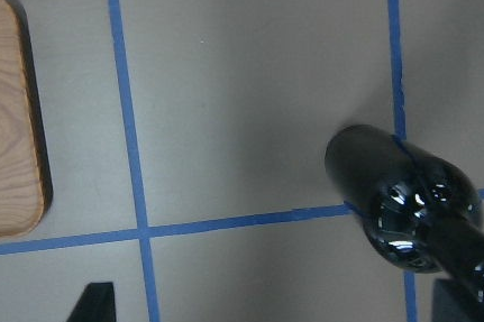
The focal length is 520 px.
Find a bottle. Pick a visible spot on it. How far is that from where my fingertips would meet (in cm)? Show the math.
Where the fingertips would meet: pixel (270, 293), depth ≈ 16.0 cm
Bottle: pixel (418, 207), depth ≈ 30.3 cm
Ahead = object depth − fingertip depth = 30.3 − 16.0 = 14.3 cm
Right of the fingertips ≈ 9.7 cm
Down from the fingertips ≈ 0.2 cm
Distance = √(ahead² + right² + down²) = √(14.3² + 9.7² + 0.2²) = 17.3 cm
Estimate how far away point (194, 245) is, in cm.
48.6
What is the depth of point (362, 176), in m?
0.354
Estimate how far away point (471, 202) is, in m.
0.308
